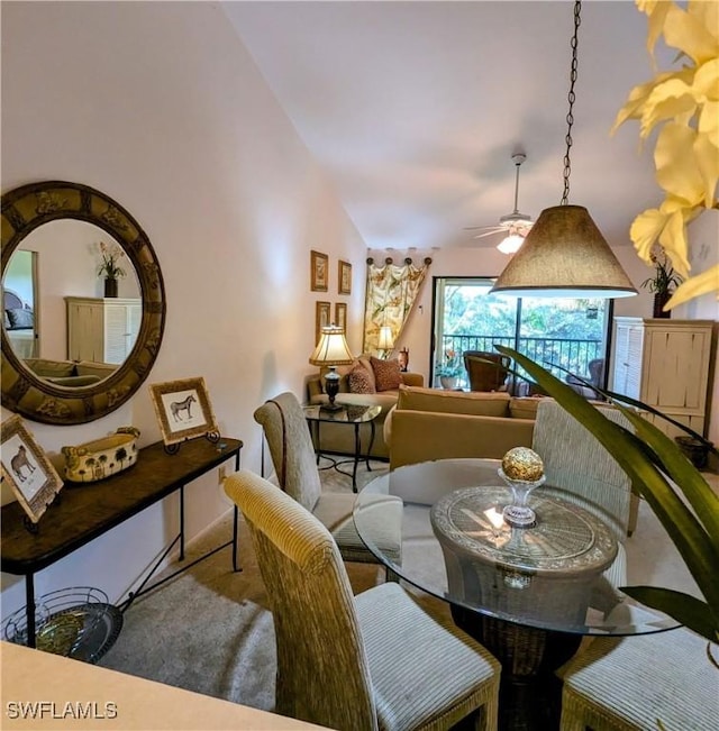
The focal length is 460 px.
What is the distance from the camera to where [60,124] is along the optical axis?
1.71 metres

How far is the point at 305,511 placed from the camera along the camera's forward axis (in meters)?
0.95

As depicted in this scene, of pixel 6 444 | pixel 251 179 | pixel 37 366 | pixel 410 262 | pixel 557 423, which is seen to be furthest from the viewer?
pixel 410 262

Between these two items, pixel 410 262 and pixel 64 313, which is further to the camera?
pixel 410 262

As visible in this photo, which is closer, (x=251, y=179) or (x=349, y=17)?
(x=349, y=17)

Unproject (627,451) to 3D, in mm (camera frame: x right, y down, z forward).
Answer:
(272, 88, 462)

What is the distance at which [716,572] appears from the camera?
0.43 metres

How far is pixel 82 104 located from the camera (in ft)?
5.92

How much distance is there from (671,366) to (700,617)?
4.81m

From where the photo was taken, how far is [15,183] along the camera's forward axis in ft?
5.13

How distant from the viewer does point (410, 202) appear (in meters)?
4.99

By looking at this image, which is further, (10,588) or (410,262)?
(410,262)

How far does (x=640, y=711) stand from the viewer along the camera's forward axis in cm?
109

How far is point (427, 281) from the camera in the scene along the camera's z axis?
6.40m

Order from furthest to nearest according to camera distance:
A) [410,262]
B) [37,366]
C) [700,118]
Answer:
1. [410,262]
2. [37,366]
3. [700,118]

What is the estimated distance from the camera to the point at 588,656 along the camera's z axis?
49.0 inches

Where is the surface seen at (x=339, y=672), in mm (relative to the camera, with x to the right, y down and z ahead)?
(-43, 665, 987)

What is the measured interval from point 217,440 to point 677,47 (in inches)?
90.8

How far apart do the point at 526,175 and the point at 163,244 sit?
11.3 feet

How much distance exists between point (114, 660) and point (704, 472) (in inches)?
182

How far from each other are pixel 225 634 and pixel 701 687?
65.1 inches

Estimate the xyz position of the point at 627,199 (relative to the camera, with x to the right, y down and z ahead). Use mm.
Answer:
(2739, -1700, 4652)

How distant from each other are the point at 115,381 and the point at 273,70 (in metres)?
2.45
